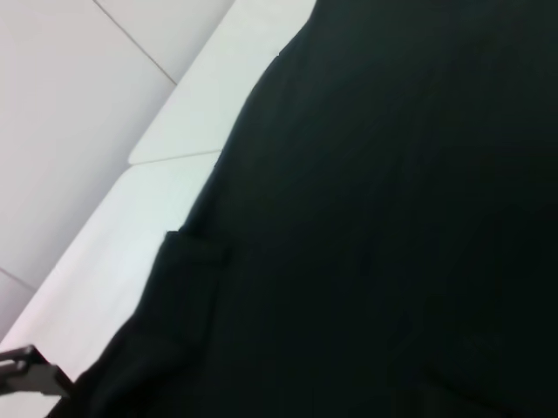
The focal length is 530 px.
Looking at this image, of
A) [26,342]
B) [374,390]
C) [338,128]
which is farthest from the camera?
[26,342]

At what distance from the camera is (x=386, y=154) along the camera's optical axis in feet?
1.37

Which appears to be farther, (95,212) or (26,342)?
(95,212)

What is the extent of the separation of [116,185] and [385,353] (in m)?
0.56

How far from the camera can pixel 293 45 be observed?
64.7 centimetres

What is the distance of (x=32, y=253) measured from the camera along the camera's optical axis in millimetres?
769

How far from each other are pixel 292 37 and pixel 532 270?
1.641ft

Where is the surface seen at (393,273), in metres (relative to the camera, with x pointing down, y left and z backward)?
(0.040, -0.070, -0.339)

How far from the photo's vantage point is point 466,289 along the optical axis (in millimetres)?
300

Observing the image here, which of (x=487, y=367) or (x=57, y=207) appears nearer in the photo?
(x=487, y=367)

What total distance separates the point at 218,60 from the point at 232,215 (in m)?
0.40

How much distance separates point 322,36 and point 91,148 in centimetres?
40.6

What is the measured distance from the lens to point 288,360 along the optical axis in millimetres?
352

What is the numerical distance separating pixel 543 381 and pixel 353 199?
197 millimetres

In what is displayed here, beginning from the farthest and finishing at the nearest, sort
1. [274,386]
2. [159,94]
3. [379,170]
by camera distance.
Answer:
[159,94], [379,170], [274,386]

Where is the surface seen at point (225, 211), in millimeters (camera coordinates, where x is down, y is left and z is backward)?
(0, 57, -516)

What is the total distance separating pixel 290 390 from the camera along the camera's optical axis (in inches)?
13.22

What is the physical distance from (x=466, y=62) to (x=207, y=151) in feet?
1.07

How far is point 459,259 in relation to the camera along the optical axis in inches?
12.38

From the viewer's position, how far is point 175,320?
1.444 feet

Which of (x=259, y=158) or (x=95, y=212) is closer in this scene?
(x=259, y=158)

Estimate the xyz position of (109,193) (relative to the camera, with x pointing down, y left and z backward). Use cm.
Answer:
(-2.5, 25.2, -76.7)

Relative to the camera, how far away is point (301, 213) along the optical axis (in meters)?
0.44
